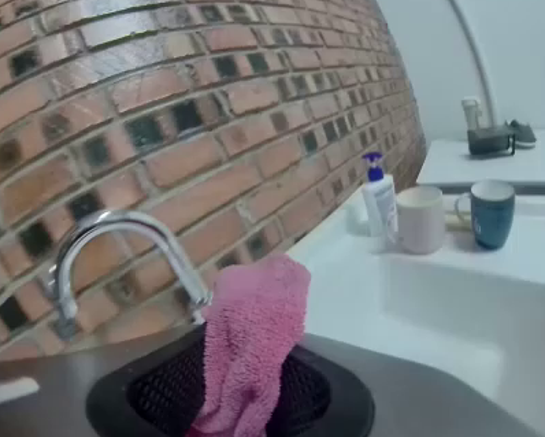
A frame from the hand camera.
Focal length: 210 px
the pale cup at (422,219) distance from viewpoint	31 cm
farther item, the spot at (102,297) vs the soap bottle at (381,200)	The soap bottle at (381,200)
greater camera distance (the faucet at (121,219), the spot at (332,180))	The spot at (332,180)
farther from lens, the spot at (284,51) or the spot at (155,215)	The spot at (284,51)
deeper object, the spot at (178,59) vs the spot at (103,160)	The spot at (178,59)
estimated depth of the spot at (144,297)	24 cm
